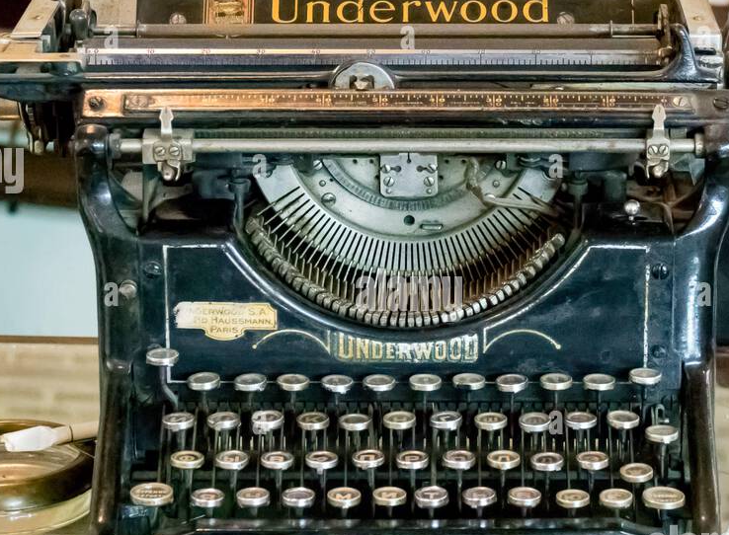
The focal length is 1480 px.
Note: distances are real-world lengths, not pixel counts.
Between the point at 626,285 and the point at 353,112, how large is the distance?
19.7 inches

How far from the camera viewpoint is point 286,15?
251 centimetres

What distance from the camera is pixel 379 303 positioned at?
237 cm

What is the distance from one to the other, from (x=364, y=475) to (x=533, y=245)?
468mm

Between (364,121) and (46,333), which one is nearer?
(364,121)

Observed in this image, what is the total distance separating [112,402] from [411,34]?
2.49ft

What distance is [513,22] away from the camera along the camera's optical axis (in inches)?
96.8

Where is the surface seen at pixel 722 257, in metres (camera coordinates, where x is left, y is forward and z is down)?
(-0.88, 3.64, -0.03)

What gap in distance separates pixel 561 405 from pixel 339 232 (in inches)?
17.9

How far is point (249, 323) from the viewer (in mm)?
2314

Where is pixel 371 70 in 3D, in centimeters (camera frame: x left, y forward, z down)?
(-1, 230, -30)

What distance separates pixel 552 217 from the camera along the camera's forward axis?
94.5 inches

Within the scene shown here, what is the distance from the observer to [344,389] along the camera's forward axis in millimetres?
2277

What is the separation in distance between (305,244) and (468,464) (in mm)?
485

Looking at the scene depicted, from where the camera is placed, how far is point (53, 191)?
13.8ft

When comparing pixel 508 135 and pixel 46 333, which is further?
pixel 46 333

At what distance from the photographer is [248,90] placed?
7.37ft

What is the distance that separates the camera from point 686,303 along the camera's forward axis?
7.49 feet

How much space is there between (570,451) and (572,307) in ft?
0.74

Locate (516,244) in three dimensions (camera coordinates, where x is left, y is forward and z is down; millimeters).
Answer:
(-247, 2413, -38)
